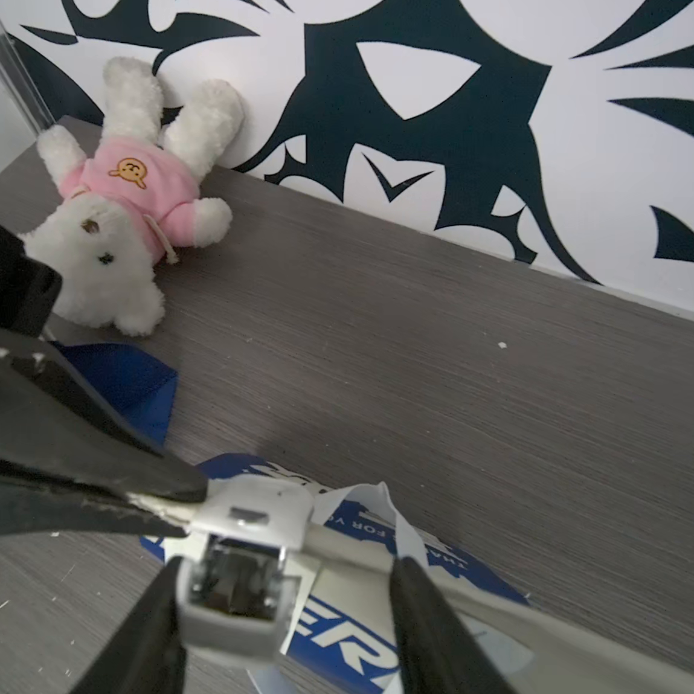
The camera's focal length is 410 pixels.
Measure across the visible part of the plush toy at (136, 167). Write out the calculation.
True span ≈ 29.8 cm
Edge pixels: (104, 324), (155, 78)
Span in pixels = sqrt((155 - 104)^2 + (324 - 78)^2) = 251 px
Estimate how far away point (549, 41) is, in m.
0.325
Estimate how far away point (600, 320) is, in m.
0.422
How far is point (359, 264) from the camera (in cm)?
48.0
